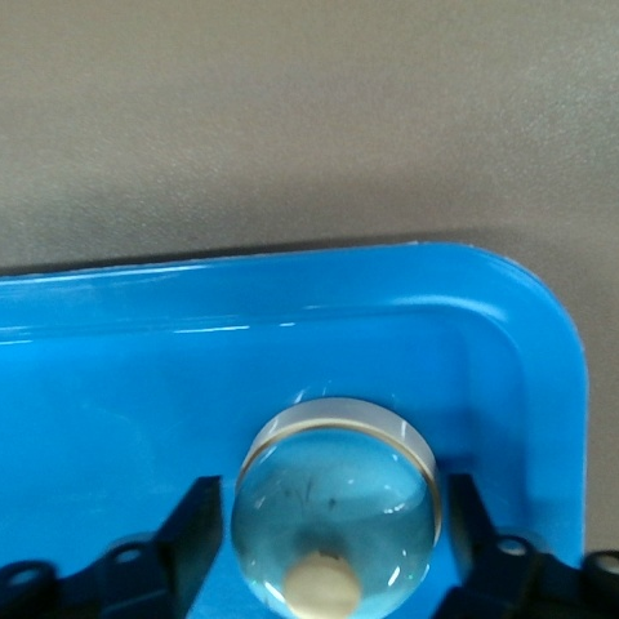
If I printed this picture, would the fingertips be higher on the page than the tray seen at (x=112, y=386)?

no

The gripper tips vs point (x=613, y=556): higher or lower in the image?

higher

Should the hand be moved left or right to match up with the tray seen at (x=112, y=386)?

left

